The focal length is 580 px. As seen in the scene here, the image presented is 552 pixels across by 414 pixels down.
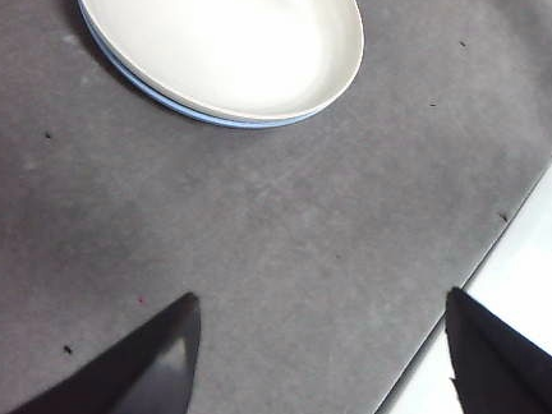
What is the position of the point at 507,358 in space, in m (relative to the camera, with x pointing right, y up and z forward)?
(0.036, -0.023, 0.089)

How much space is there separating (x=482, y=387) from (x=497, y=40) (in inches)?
19.34

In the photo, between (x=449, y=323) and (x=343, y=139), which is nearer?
(x=449, y=323)

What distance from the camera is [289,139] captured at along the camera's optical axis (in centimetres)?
40.7

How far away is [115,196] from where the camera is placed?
1.154ft

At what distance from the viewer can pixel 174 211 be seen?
361mm

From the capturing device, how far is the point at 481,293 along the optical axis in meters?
0.420

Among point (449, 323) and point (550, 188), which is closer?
point (449, 323)

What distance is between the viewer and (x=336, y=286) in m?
0.382

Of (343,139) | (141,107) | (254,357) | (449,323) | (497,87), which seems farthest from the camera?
(497,87)

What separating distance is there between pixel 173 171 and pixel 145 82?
5.9 centimetres

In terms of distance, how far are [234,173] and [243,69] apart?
0.254 ft

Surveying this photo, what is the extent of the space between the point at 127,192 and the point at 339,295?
0.486 feet

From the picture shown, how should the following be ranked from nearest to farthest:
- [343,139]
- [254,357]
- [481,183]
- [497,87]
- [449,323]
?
[449,323]
[254,357]
[343,139]
[481,183]
[497,87]

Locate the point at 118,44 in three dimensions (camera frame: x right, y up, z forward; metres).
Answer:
(-0.100, 0.103, 0.372)

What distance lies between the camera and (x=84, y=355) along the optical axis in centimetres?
31.9

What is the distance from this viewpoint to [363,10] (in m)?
0.474

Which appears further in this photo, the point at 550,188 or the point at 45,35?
the point at 550,188

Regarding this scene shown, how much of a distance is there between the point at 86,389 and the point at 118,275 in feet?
0.844

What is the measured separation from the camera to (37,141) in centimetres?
34.6

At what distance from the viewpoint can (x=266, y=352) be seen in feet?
1.157

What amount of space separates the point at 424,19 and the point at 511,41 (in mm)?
97

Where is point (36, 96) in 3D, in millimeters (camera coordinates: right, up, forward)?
(-141, 66, 355)
